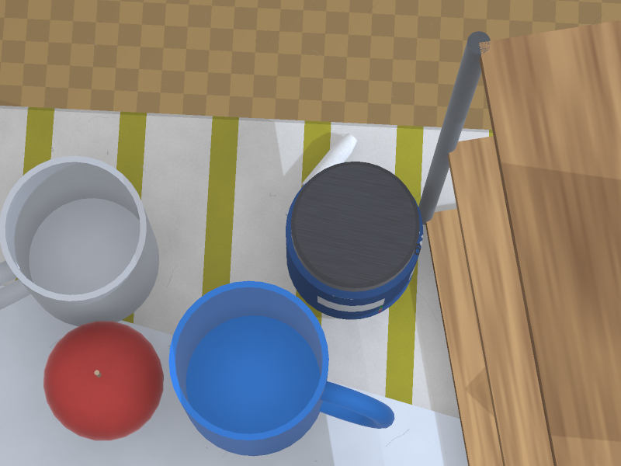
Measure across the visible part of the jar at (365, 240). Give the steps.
Actual span ≈ 6.6 cm
Edges: (286, 240), (421, 240)
Apparent span = 421 - 286 = 135 px
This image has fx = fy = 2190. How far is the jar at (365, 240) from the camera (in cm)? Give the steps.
Depth = focal length * actual span / apparent span = 2190 * 6.6 / 135 = 107.1 cm
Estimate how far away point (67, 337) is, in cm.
109.6
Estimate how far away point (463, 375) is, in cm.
112.8
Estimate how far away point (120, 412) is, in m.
1.083
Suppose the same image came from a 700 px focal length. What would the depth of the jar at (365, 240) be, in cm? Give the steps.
Depth = focal length * actual span / apparent span = 700 * 6.6 / 135 = 34.2 cm
